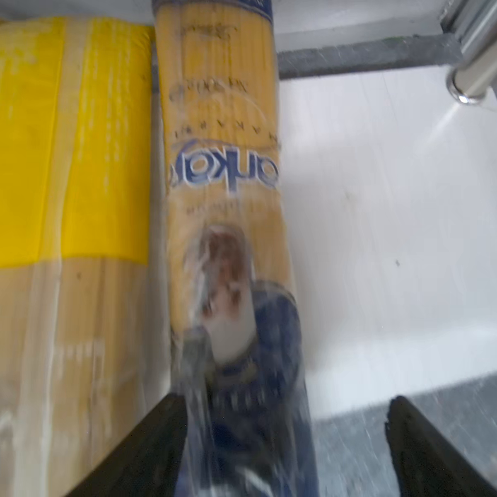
From the camera's viewpoint, should the Ankara pack at (225, 172) be moved left or right to close the sideways gap to the yellow-banded pack at (49, 172)?
[1] left [2] right
1
Sliding the yellow-banded pack at (49, 172) away from the Ankara pack at (225, 172)? Push it right or left, as the camera sees it?
[1] right [2] left
2
